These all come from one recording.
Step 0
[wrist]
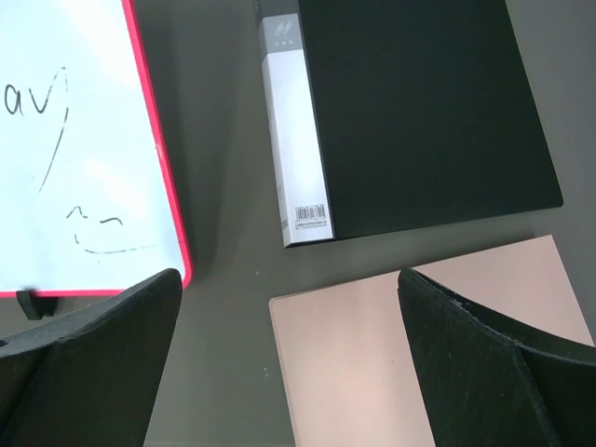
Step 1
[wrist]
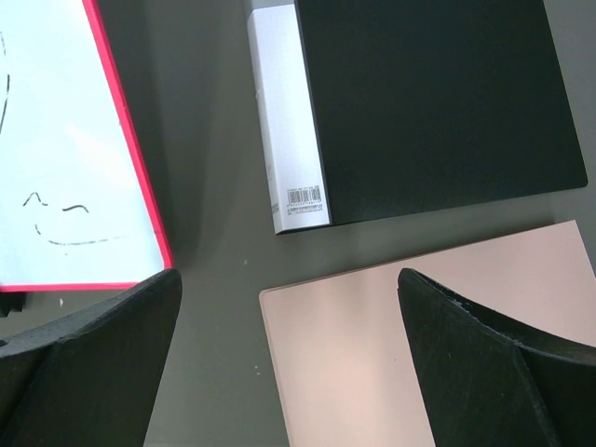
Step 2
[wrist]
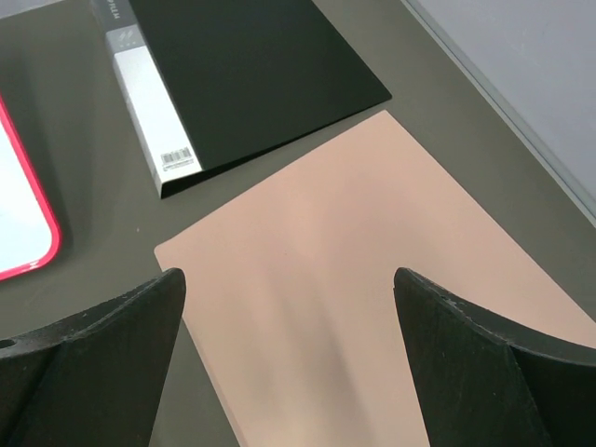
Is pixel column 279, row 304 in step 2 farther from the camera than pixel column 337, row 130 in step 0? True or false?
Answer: false
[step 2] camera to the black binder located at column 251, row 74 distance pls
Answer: approx. 37.9cm
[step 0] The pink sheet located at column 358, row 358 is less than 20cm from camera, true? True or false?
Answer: false
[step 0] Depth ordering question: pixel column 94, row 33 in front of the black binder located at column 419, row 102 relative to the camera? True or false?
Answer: true
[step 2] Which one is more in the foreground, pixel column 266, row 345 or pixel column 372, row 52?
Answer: pixel column 266, row 345
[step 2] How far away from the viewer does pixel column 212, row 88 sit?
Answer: approx. 36.9cm
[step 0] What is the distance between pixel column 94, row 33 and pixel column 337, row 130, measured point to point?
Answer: approx. 19.7cm
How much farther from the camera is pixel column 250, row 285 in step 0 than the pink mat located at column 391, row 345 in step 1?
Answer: 5.7cm
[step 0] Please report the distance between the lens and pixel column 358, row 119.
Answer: approx. 33.4cm
